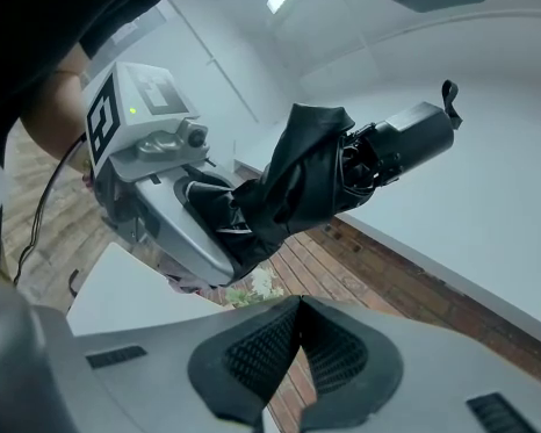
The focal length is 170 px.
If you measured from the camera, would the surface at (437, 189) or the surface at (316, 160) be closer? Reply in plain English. The surface at (316, 160).
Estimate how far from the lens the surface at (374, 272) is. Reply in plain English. Its depth is about 47.9 cm.
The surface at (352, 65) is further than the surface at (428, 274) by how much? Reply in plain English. 105.7 cm.
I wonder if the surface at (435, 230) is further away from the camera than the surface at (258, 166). no
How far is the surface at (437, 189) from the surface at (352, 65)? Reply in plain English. About 194.2 cm.
